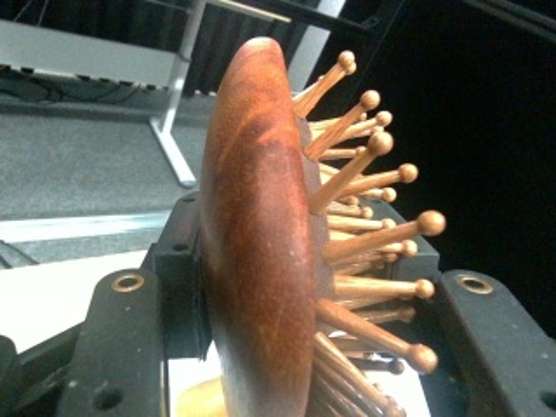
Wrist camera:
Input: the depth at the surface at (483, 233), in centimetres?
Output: 102.3 centimetres
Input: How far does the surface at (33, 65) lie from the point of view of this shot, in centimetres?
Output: 130.9 centimetres
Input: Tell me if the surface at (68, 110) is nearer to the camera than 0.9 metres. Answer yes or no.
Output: no
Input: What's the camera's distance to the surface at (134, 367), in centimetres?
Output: 5.2 centimetres
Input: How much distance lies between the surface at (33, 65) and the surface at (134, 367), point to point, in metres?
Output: 1.633 metres
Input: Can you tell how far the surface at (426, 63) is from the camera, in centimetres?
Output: 112.6 centimetres
